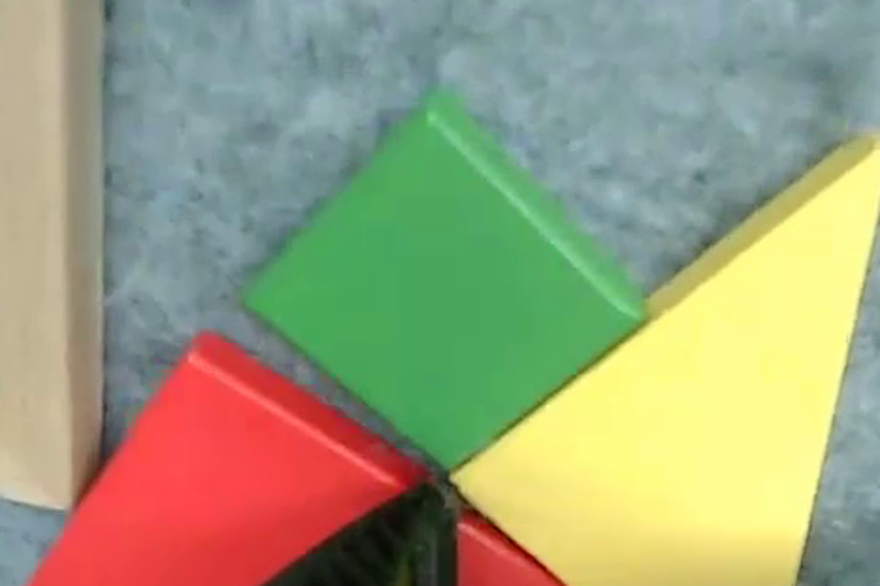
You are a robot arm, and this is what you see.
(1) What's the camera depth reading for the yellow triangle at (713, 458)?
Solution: About 109 mm from the camera.
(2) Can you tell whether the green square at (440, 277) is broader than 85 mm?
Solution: no
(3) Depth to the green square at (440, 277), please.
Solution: 98 mm or so.
